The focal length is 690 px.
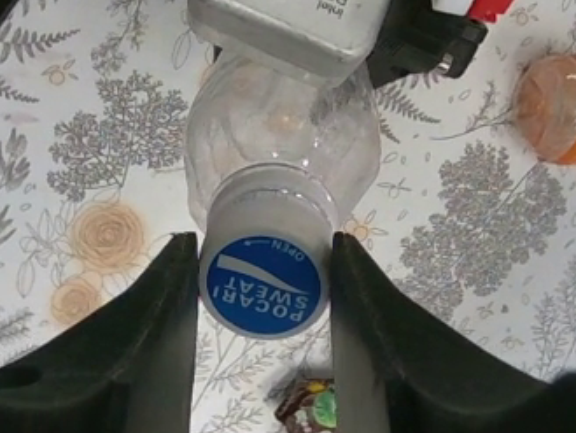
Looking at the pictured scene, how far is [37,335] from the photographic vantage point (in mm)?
383

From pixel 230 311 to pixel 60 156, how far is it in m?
0.259

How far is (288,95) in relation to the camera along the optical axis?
16.9 centimetres

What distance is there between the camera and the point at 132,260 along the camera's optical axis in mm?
387

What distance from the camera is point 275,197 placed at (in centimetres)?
14.2

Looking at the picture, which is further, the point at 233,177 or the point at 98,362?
the point at 233,177

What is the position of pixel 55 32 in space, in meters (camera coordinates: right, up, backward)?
(-0.124, 0.098, -0.356)

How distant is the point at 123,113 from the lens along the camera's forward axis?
37.1cm

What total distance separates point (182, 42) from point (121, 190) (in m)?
0.088

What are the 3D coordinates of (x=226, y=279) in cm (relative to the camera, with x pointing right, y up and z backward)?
(-1.2, -1.2, -13.7)

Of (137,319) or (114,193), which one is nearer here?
(137,319)

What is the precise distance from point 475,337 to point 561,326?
6.0cm

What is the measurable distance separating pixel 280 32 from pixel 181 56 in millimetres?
242

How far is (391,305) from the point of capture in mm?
104

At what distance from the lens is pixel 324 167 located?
0.170 meters

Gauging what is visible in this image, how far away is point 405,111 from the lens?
40.6 centimetres

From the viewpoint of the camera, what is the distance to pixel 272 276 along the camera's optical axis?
0.450 feet

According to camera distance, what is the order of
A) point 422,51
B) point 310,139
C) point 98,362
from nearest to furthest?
1. point 98,362
2. point 422,51
3. point 310,139

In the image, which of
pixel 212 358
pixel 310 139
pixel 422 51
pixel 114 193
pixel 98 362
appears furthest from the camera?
pixel 212 358

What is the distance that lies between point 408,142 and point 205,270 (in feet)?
0.958

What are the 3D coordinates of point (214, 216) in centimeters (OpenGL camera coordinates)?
(-1.5, 0.0, -14.4)

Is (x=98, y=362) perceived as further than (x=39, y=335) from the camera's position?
No
